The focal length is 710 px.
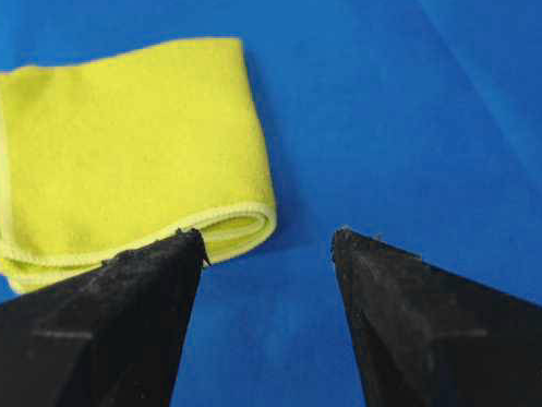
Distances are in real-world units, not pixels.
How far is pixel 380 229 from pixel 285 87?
115 mm

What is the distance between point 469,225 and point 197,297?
0.140 meters

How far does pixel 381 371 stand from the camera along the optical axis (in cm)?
12.3

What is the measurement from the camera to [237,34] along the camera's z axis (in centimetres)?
45.6

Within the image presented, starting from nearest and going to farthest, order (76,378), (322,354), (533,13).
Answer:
(76,378) → (322,354) → (533,13)

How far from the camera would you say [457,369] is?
3.10 inches

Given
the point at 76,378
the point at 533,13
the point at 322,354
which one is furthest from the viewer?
the point at 533,13

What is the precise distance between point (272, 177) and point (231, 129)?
0.034 metres

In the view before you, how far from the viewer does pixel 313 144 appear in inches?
15.60

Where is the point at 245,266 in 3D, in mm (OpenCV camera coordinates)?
(-13, 32, 354)

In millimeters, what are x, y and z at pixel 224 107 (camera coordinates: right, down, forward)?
(-26, -53, 396)

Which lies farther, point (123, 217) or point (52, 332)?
point (123, 217)

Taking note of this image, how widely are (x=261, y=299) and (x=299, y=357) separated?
0.035 metres

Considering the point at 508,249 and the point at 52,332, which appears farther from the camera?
the point at 508,249

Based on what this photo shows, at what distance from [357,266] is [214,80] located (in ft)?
0.979

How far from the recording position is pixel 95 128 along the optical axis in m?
0.400

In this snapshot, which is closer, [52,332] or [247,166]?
[52,332]

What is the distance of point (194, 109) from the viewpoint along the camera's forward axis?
397 mm

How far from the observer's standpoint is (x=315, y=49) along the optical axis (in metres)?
0.441

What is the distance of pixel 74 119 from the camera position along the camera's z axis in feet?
1.326

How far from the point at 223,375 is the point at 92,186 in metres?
0.125

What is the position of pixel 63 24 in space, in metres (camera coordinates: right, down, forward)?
(-0.139, -0.120, 0.478)

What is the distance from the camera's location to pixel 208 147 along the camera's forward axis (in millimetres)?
376
